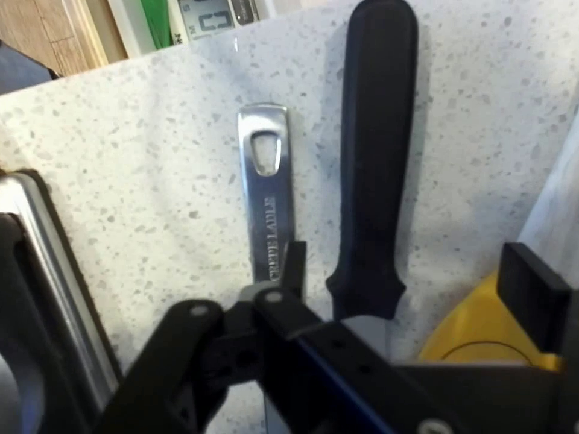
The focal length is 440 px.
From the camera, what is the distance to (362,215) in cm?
18.2

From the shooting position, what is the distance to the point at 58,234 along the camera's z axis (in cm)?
18.4

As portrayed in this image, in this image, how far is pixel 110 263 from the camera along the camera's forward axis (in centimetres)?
19.0

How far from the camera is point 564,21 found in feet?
0.622

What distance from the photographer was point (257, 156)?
0.614ft

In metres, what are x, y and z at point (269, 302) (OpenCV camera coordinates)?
(-0.005, 0.023, 0.117)

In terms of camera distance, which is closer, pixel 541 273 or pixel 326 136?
pixel 541 273

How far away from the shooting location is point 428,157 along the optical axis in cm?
19.5

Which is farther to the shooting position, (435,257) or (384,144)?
(435,257)

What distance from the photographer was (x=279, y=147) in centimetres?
18.8

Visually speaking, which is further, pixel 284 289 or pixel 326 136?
pixel 326 136

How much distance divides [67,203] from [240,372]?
0.114 m

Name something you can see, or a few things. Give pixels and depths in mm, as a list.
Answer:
- steel ladle handle (269, 199): 188 mm
- knife (378, 150): 179 mm

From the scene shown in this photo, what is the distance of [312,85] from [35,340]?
0.468ft

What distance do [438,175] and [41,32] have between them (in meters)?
1.101

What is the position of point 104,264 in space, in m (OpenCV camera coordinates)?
(-0.076, 0.020, 0.190)

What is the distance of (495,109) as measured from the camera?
0.193 metres

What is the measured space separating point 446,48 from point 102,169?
0.508 feet
